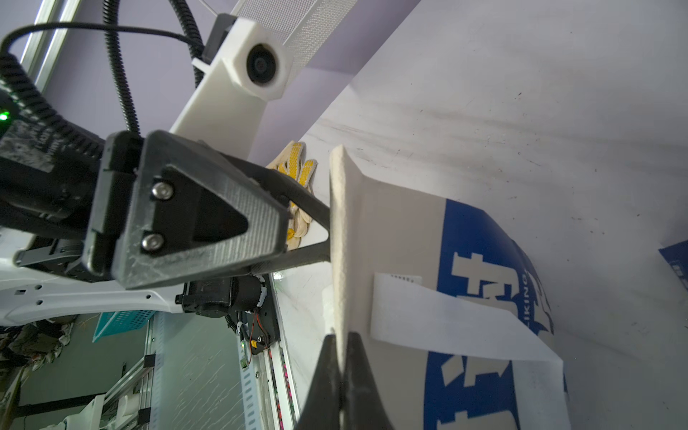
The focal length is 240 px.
whats closer to the camera the surface at (123, 273) or the surface at (313, 325)
[1] the surface at (313, 325)
[2] the surface at (123, 273)
2

Is the surface at (442, 303) nearer to the point the photo was taken from than the surface at (211, 260)?
[1] Yes
[2] No
2

Not the pixel distance, the real one: how far is the surface at (442, 303) from the surface at (55, 268)?
[1] 0.143 m
[2] 0.071 m
[3] 0.290 m
3

Measure how far the surface at (313, 325) and the surface at (211, 260) are from each other.
[1] 0.087 m
[2] 0.171 m
[3] 0.669 m
[4] 0.339 m
4

Which one is more in the foreground, the surface at (233, 262) or the surface at (329, 32)?
[1] the surface at (233, 262)
[2] the surface at (329, 32)
1

